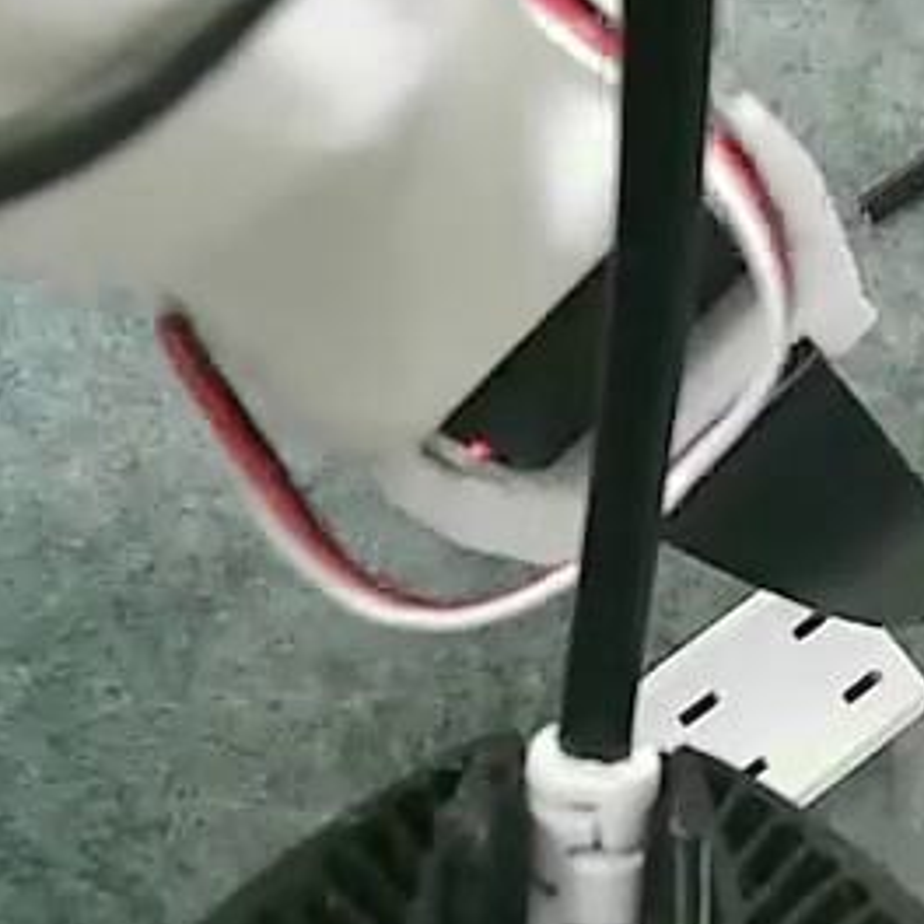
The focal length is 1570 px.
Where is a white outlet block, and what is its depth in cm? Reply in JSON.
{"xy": [785, 691], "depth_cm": 23.5}
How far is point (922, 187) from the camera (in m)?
0.282
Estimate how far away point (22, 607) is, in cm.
24.2
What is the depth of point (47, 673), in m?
0.240
